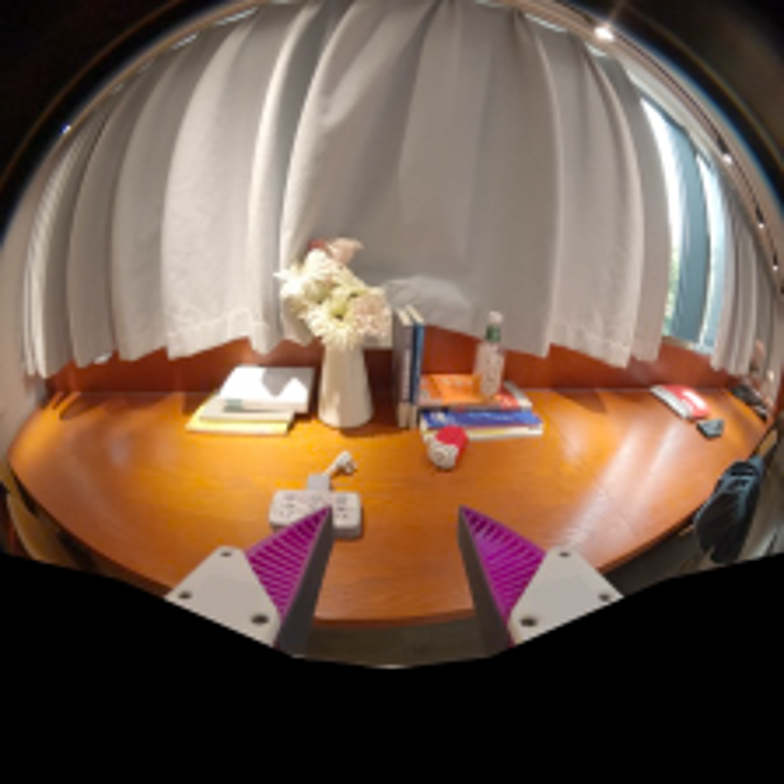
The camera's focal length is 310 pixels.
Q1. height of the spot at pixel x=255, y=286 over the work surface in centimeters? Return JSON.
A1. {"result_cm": 32.0}

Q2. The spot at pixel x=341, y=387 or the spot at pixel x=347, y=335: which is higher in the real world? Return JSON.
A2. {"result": "spot at pixel x=347, y=335"}

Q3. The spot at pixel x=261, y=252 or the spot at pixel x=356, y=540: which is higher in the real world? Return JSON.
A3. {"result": "spot at pixel x=261, y=252"}

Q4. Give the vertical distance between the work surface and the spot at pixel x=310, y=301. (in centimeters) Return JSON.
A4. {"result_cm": 28.9}

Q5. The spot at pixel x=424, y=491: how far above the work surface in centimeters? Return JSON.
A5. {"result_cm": 0.0}

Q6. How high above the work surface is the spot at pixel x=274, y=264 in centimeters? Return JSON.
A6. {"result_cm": 35.9}

